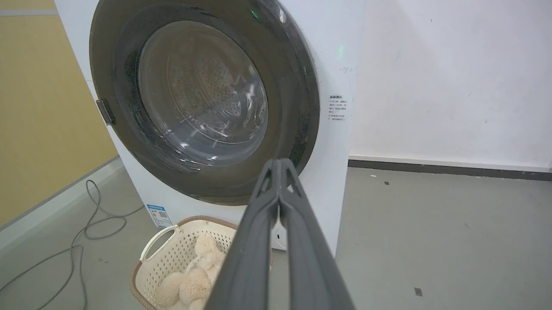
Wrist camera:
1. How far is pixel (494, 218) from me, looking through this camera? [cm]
69.1 centimeters
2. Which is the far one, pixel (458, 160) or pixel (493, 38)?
Pixel (458, 160)
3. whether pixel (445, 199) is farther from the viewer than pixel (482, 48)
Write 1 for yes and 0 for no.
1
